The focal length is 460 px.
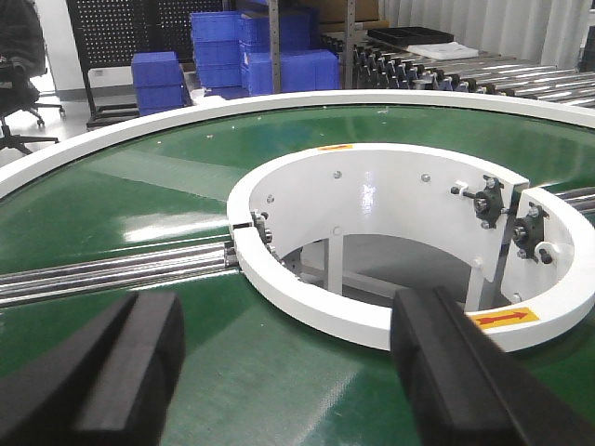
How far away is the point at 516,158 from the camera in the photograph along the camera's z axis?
3.561ft

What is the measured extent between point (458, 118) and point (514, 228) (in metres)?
0.639

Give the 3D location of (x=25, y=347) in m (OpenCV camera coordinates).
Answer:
(-0.327, 0.181, 0.579)

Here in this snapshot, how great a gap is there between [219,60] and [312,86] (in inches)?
45.05

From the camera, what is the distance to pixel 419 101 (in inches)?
59.58

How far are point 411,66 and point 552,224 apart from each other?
1.728 metres

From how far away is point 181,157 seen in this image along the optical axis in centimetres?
117.2

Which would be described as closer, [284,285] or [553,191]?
[284,285]

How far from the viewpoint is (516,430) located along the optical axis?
7.4 centimetres

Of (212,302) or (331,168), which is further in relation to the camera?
(331,168)

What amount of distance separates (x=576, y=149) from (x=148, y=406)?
1272 mm

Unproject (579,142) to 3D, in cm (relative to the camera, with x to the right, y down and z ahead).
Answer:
(73.2, -15.3, 115.9)

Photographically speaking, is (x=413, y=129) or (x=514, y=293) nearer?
(x=514, y=293)

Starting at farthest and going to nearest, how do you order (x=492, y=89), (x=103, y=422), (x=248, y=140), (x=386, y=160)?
(x=492, y=89), (x=248, y=140), (x=386, y=160), (x=103, y=422)

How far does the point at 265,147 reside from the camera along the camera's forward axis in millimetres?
1220

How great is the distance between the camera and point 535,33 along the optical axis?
2364mm

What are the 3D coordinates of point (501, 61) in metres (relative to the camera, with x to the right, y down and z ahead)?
(1.073, -0.711, 2.316)

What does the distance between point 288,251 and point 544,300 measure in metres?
0.601

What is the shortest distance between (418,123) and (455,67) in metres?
1.039

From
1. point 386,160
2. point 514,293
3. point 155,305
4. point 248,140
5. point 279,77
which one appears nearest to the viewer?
point 155,305

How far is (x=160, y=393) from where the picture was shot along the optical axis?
10.1cm

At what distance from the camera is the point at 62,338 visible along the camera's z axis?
1.918ft

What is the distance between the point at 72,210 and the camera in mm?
915
